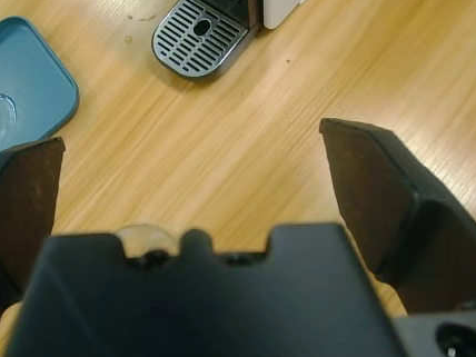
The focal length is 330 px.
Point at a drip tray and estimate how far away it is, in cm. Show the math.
Location: (197, 39)
Endpoints: (182, 76), (216, 10)
Size in the image = sqrt((216 - 182)^2 + (76 - 10)^2) = 74 px
True size: about 7.6 cm
Distance from the camera = focal length * true size / size in the image = 330 * 7.6 / 74 = 33.9 cm
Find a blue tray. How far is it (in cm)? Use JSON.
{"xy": [6, 92], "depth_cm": 39.6}
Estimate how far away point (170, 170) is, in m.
0.334
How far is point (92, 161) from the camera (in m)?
0.354
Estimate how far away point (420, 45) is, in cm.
30.8
